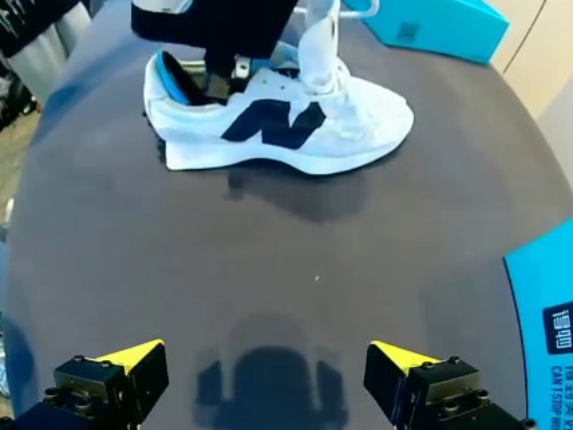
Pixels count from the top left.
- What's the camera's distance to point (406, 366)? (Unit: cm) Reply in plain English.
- The range from the camera to point (406, 366) is 8 cm.
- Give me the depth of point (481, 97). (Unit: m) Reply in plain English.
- Relative to the camera, point (481, 97) sits at a depth of 0.41 m.
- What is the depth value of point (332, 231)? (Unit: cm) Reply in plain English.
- From where the picture was taken, point (332, 231) is about 27 cm away.
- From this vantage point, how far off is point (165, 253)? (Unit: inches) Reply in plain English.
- The depth of point (165, 253) is 10 in.
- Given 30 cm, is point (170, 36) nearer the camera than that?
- yep
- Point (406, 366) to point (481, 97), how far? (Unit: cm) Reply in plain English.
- Measured in 3D, the distance from point (406, 366) to point (481, 97) is 54 cm.
